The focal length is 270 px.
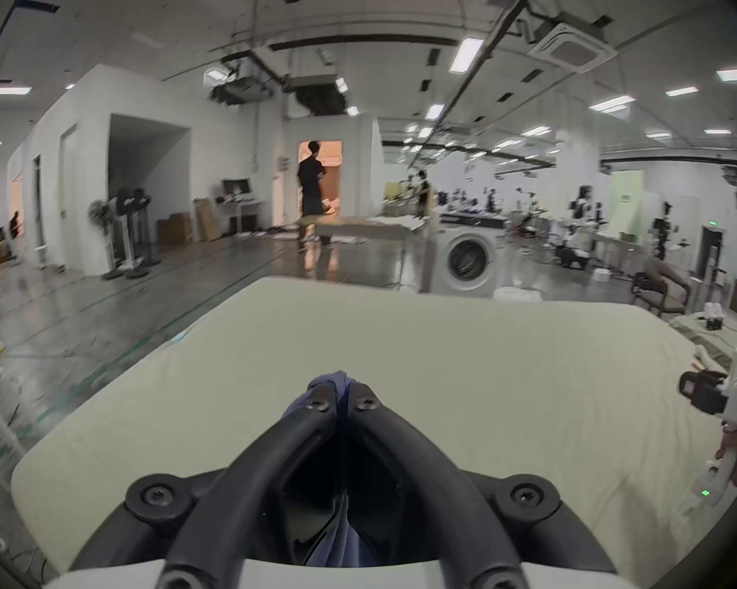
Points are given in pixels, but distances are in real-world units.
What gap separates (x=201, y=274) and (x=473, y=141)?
26.555 ft

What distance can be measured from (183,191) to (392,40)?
191.46 inches

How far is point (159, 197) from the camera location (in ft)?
13.49

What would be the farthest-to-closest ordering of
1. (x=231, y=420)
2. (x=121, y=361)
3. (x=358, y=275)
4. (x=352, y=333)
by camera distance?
(x=358, y=275), (x=121, y=361), (x=352, y=333), (x=231, y=420)

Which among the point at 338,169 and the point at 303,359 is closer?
the point at 303,359

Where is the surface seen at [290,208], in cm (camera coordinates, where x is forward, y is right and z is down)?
(679.4, -213.7, -234.6)

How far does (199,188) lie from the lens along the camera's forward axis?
4.33 meters

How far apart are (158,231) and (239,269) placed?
3032 mm

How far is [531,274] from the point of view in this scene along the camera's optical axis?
365.3cm

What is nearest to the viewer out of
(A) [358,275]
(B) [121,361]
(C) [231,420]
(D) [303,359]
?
(C) [231,420]

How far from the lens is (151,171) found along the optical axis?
3.90 meters

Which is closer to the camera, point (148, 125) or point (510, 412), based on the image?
point (510, 412)

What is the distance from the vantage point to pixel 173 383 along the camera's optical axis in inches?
16.87

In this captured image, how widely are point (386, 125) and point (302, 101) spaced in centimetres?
352.7

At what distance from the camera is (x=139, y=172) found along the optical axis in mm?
3870

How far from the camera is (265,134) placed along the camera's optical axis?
542.4cm

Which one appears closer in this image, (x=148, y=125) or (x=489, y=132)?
(x=148, y=125)

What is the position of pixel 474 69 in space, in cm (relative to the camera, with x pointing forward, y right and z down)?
(363.0, 219.8, -423.4)

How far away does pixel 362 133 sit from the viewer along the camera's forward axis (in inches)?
237.97

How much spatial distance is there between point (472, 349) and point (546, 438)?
331mm

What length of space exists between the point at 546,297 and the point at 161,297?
418.4 cm

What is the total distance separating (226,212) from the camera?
5.28m

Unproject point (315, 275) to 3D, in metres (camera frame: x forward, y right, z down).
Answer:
(3.085, -0.621, -0.224)
